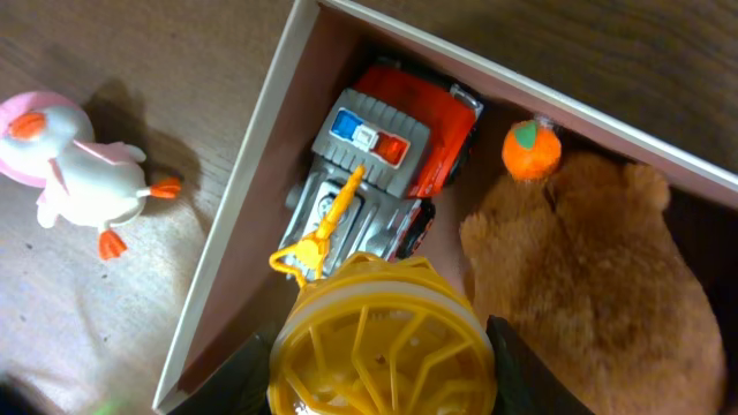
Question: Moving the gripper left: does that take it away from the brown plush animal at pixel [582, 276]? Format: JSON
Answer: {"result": true}

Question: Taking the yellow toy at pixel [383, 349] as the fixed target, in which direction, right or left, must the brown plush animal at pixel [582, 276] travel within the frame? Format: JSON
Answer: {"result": "left"}

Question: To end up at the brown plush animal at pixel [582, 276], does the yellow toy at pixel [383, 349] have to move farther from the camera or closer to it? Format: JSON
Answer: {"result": "farther"}

